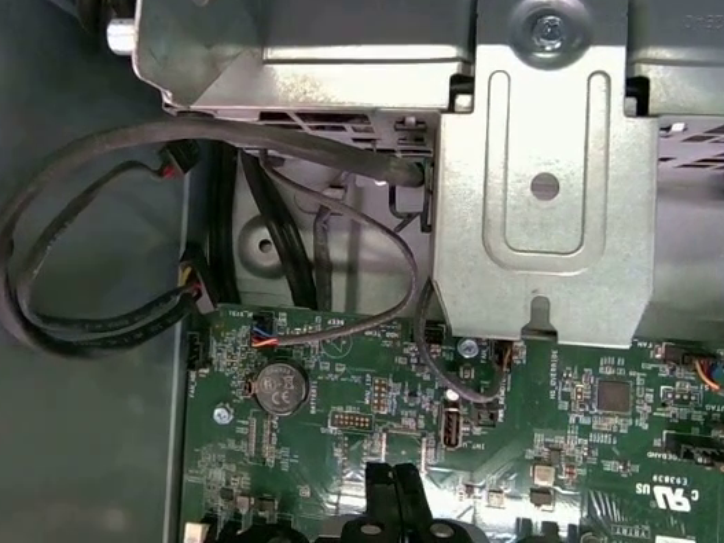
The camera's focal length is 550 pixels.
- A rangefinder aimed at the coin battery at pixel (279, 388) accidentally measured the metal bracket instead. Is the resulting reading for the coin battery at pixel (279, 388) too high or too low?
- too low
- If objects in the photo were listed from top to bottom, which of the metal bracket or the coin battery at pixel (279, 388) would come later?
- the coin battery
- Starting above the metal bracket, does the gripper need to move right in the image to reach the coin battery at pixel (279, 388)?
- no
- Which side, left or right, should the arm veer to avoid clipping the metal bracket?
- left
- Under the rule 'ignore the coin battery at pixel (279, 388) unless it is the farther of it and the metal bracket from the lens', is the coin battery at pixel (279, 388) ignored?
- no
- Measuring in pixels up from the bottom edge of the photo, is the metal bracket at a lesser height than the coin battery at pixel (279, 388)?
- no
